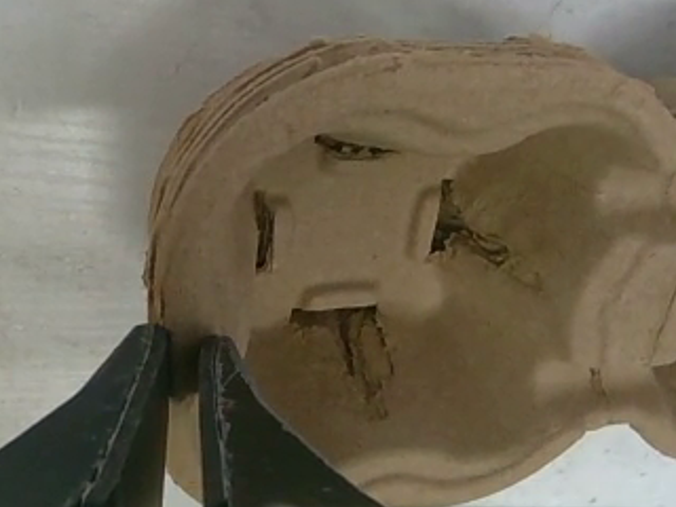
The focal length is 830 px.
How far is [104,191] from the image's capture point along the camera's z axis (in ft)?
0.672

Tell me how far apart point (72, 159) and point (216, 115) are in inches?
2.55

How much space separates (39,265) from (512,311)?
0.388ft

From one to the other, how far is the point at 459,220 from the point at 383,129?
6.2 cm

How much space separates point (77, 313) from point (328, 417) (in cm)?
7.8

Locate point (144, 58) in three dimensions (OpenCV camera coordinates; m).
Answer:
(-0.045, -0.046, 0.191)

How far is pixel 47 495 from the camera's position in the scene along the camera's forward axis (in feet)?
0.240

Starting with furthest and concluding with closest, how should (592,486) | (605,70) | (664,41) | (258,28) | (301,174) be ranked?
1. (592,486)
2. (664,41)
3. (258,28)
4. (301,174)
5. (605,70)

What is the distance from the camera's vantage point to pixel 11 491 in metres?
0.074

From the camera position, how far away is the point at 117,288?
0.220m

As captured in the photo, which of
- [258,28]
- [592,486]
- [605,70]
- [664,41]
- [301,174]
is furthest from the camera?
[592,486]

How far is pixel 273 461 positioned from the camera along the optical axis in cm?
8.7

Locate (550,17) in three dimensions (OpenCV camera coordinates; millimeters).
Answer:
(53, -60, 220)

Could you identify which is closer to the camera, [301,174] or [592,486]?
[301,174]

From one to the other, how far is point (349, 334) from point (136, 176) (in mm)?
66

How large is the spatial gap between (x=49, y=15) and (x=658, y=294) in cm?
14.5

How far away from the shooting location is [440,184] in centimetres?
19.4

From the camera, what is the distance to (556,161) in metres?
0.182

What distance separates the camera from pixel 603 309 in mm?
186

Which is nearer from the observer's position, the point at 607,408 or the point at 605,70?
the point at 605,70

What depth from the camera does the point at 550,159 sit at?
0.183 m

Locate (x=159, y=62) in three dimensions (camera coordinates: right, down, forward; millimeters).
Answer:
(-42, -45, 193)
